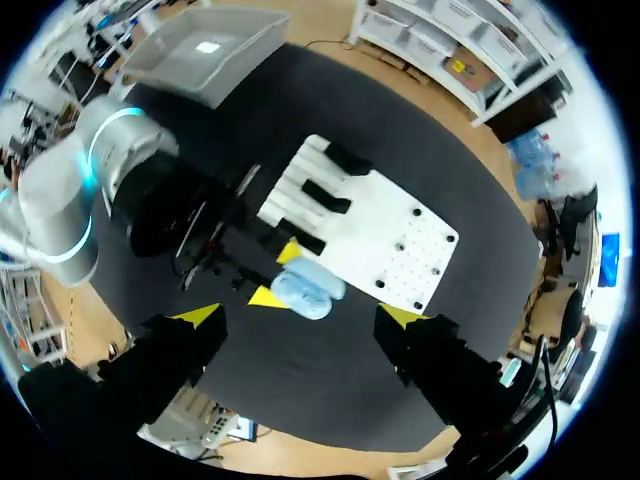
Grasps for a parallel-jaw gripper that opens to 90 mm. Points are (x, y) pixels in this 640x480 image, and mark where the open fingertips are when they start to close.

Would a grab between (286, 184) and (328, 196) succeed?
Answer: No

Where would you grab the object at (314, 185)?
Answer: [[315, 212], [331, 186]]

